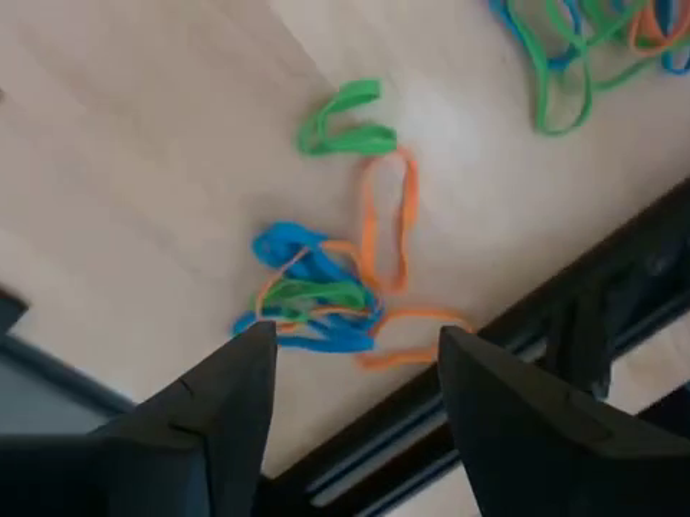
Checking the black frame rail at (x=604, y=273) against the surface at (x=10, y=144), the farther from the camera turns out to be the black frame rail at (x=604, y=273).
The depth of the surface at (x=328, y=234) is 22.4 centimetres.
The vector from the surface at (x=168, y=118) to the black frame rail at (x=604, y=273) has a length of 23.0 centimetres.
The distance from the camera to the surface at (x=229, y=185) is 20.1 centimetres.
